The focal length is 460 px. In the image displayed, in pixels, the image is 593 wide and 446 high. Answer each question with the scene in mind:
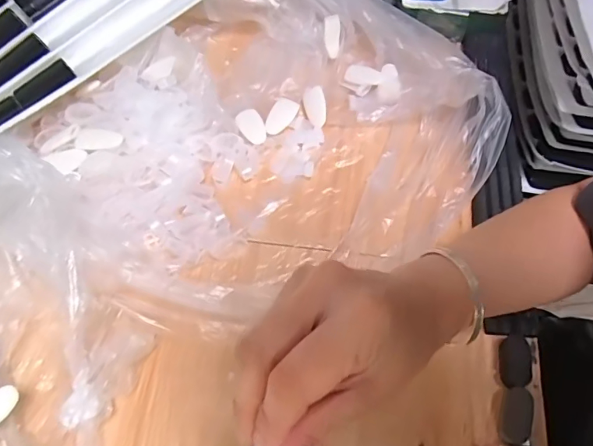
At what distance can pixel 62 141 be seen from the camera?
1.462 feet

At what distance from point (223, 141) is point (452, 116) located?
225 mm

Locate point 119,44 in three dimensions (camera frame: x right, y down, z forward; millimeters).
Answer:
(-189, -191, 491)

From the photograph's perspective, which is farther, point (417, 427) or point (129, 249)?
point (129, 249)

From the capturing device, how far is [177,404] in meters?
0.356

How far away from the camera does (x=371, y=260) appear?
0.397 m

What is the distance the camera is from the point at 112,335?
1.177ft

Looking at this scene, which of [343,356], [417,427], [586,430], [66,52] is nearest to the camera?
[343,356]

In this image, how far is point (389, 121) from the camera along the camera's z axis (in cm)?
45.8

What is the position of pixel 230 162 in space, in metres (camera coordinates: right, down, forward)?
(-0.063, -0.059, 0.443)

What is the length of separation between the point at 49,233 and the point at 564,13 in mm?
502

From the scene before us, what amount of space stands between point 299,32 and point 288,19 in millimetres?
20

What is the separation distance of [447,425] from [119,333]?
0.256m

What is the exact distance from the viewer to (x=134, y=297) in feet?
1.224

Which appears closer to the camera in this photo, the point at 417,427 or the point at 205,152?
the point at 417,427

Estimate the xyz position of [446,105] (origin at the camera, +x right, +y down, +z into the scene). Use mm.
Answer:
(148, -116, 438)

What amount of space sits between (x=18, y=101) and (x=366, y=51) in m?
0.361

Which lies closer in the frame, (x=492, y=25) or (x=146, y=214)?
(x=146, y=214)

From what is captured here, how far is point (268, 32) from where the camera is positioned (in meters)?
0.515

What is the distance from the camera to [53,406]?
1.163ft

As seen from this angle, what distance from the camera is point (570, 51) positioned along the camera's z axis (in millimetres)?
437

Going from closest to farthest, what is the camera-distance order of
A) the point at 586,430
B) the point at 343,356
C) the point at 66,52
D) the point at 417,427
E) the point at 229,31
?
the point at 343,356
the point at 417,427
the point at 586,430
the point at 66,52
the point at 229,31

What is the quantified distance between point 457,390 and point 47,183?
33.9cm
